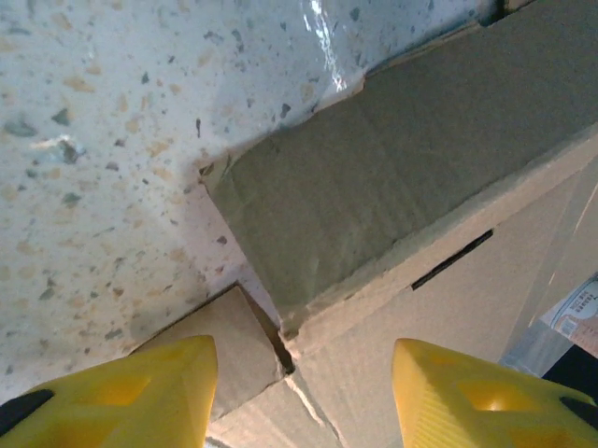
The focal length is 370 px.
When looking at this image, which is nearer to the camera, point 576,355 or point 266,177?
point 266,177

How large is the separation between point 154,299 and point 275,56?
0.064 meters

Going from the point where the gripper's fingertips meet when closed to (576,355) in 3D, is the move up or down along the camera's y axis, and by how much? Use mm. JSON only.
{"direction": "down", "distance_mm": 233}

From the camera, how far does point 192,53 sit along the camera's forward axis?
0.219 ft

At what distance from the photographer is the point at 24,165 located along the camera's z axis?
61 mm

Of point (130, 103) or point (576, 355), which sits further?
point (576, 355)

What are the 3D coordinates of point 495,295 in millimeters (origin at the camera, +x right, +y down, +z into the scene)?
(103, 38, 188)

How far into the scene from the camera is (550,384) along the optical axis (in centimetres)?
6.7

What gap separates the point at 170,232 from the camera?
8.3 centimetres

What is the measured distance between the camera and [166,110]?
6.9cm

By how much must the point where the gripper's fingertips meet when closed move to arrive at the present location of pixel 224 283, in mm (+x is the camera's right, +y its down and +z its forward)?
(-22, -18, 8)

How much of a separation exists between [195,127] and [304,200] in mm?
28

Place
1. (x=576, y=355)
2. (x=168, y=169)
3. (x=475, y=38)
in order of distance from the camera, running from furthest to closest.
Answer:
(x=576, y=355) → (x=475, y=38) → (x=168, y=169)

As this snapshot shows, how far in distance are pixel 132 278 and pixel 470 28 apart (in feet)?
0.360

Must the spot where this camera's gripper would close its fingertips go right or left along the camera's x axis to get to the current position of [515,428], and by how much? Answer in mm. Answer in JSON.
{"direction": "right", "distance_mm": 33}

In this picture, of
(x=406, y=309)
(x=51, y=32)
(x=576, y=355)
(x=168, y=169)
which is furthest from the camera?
(x=576, y=355)

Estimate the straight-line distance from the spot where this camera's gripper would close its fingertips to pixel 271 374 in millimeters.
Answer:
31

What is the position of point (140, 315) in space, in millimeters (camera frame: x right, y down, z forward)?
(-40, 23, 91)

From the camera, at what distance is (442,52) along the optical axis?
0.096 m

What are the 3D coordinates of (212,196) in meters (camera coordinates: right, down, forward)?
(-0.019, -0.006, 0.081)

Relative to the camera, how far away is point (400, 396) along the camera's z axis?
0.086 metres

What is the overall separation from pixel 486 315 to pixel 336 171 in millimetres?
166

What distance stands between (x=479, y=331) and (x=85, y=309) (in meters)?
0.210

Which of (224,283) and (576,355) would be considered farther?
(576,355)

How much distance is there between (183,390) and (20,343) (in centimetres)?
3.8

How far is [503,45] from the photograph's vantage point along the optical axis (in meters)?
0.098

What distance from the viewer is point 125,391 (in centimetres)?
7.2
